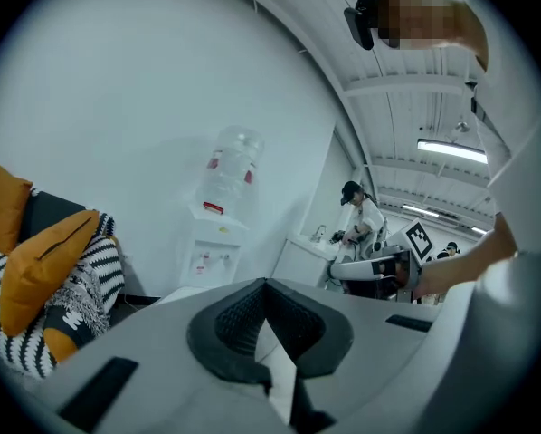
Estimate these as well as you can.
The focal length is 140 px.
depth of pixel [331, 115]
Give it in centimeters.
154.6 centimeters.
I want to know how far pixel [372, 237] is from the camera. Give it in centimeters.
101.3 centimeters.
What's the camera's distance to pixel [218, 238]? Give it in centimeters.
61.6 centimeters.
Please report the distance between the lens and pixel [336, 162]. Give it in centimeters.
221.9 centimeters.
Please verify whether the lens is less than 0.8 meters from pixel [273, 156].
Nope.
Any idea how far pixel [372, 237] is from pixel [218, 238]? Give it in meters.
1.184 meters.
